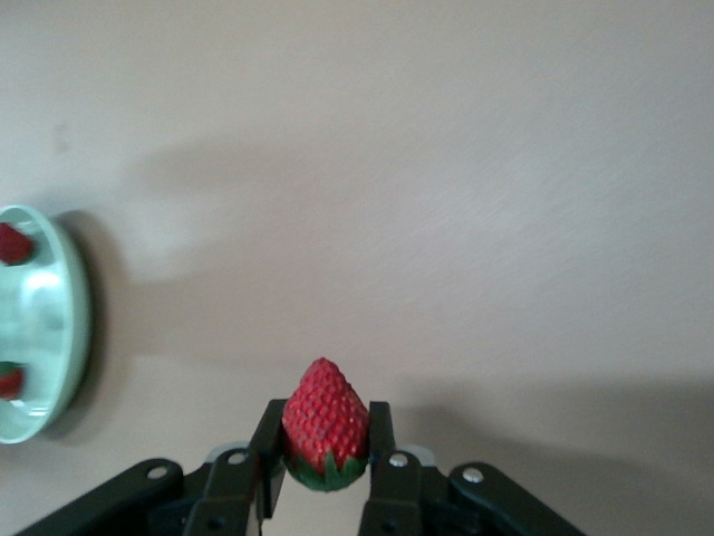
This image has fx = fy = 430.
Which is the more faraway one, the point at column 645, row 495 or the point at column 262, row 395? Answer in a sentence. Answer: It's the point at column 262, row 395.
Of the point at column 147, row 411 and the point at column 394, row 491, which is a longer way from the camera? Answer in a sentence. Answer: The point at column 147, row 411 is the farther one.
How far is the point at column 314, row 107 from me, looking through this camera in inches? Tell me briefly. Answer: About 9.8 in from the camera.
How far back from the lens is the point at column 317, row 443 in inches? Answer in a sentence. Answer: I'd estimate 5.1 in.
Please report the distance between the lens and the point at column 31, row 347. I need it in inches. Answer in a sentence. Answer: I'd say 15.3 in.
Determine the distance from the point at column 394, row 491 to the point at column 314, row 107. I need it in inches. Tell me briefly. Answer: 8.3 in or so.
